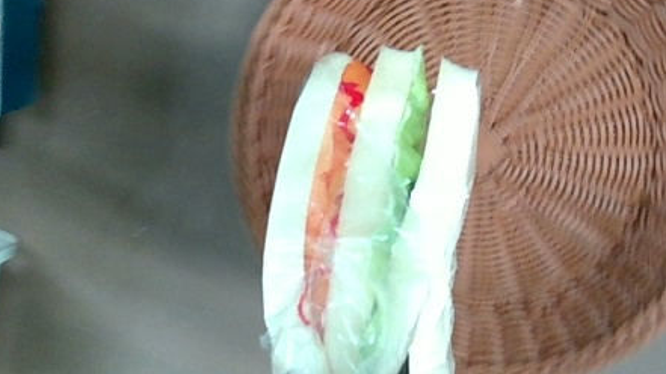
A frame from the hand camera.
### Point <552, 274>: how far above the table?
16 millimeters

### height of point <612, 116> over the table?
18 millimeters

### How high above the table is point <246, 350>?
0 millimeters

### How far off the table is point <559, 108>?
16 millimeters

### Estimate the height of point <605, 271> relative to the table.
22 millimeters

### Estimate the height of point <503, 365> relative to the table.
51 millimeters

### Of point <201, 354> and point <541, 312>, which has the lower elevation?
point <201, 354>

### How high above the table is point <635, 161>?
17 millimeters

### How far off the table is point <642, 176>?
16 millimeters

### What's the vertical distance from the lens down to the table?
387 millimeters

